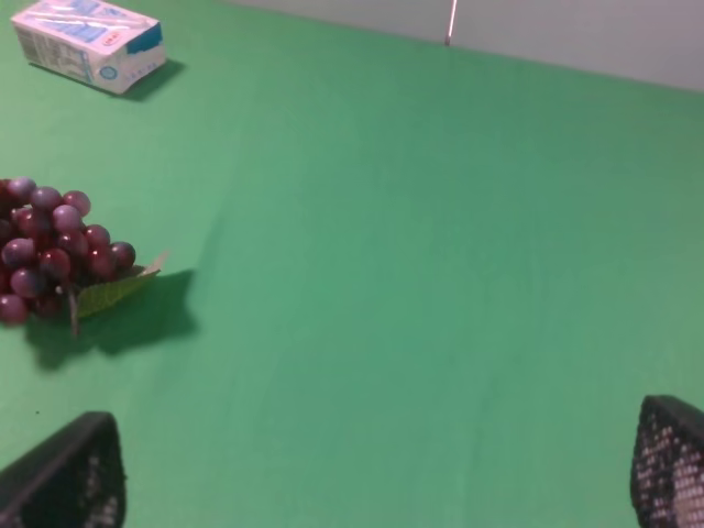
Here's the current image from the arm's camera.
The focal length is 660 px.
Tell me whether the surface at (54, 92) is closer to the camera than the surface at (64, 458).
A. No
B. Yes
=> A
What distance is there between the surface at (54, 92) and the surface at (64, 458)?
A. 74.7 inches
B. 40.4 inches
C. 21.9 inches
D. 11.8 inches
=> C
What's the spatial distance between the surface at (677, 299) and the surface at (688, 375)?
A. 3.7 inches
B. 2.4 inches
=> B
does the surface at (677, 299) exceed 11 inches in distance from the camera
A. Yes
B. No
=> A
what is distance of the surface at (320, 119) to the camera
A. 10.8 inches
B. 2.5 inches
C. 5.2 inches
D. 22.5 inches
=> D
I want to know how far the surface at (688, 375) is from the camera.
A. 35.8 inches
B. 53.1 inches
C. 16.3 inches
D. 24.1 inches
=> C
